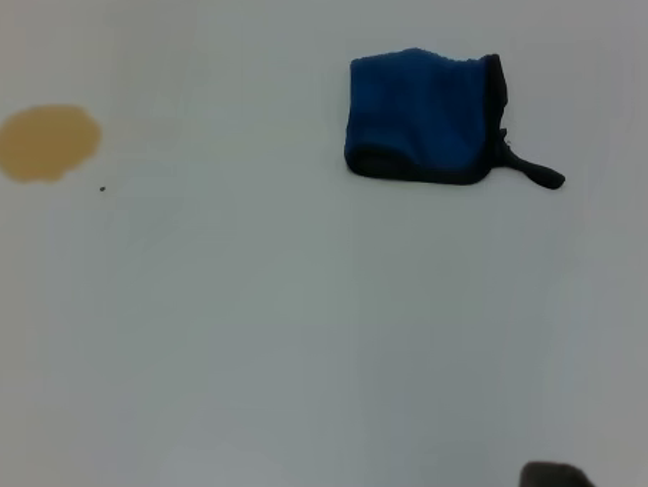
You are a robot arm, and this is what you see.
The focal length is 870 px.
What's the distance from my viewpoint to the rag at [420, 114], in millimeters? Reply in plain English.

Relative to the camera, the rag at [420, 114] sits at a depth of 621 millimeters.

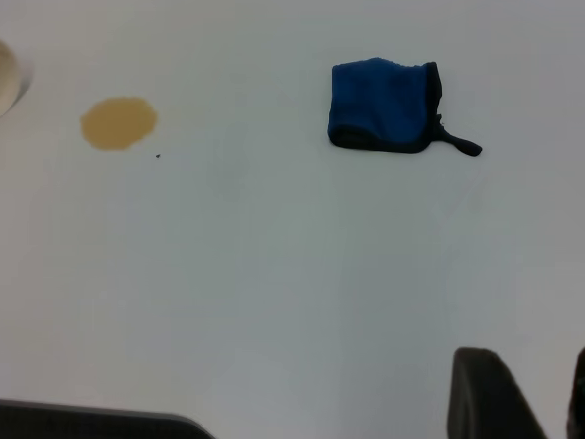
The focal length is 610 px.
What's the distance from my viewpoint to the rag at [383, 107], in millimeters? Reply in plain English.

Relative to the camera, the rag at [383, 107] sits at a depth of 613 millimeters.

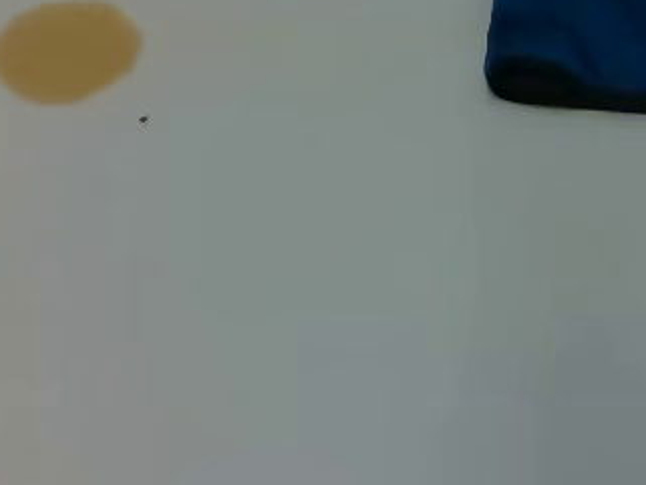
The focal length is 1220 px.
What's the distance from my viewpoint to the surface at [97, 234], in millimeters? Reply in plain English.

Relative to the camera, the surface at [97, 234] sits at a depth of 575 millimeters.

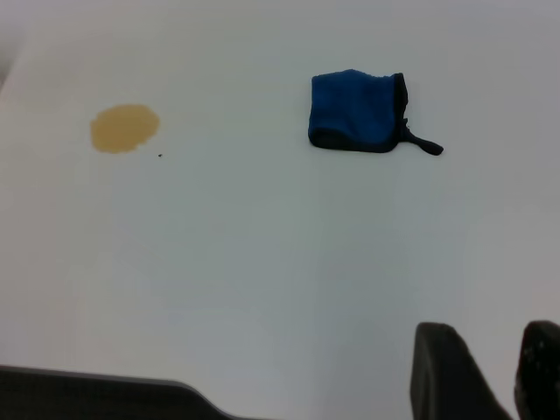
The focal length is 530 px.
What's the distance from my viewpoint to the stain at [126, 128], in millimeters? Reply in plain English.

Relative to the camera, the stain at [126, 128] sits at a depth of 620 millimeters.

